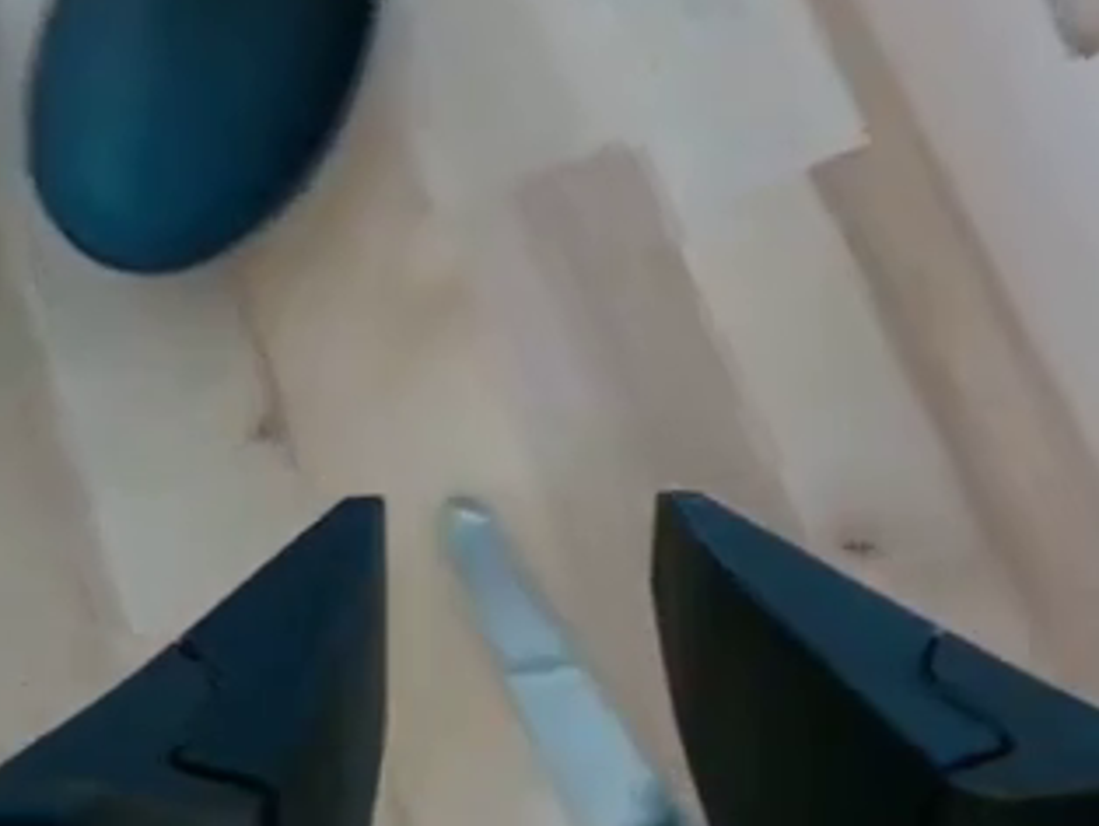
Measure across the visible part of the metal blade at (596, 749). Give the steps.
Real span ~ 1.8 cm
Opposite edges: (550, 780), (629, 729)
Apparent span = sqrt((629 - 550)**2 + (780 - 729)**2) = 94 px
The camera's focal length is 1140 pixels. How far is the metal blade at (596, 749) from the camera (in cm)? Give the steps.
Distance = focal length * real span / apparent span = 1140 * 1.8 / 94 = 21.8 cm
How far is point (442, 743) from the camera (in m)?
0.23
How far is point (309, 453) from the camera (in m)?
0.24
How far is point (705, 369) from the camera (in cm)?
22.9
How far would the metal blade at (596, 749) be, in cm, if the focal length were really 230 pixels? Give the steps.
Distance = focal length * real span / apparent span = 230 * 1.8 / 94 = 4.4 cm
